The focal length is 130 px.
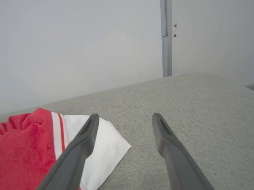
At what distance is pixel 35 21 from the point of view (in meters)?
0.401

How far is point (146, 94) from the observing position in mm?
324

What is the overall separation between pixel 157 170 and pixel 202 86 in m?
0.250

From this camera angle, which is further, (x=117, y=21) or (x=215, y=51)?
(x=215, y=51)

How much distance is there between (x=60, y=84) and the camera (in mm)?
508

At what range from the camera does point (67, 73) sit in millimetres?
494

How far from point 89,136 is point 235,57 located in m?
0.847

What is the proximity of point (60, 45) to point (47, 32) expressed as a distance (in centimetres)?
5.5

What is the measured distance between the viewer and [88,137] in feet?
0.265

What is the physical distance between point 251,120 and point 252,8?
663mm

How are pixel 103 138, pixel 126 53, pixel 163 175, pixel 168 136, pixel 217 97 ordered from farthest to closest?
pixel 126 53, pixel 217 97, pixel 103 138, pixel 163 175, pixel 168 136

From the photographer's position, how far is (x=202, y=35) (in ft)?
1.908

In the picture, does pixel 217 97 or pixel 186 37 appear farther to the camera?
pixel 186 37

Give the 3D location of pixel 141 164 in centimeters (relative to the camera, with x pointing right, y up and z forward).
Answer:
(2.0, -9.4, 17.8)

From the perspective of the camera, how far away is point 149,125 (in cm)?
23.3

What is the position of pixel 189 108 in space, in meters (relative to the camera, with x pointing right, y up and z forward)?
(0.119, -0.026, 0.258)

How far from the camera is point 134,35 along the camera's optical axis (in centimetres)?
48.3

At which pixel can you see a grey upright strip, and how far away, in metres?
[165,39], 0.554 metres

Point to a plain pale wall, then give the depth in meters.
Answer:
(59, 53), 0.456 meters
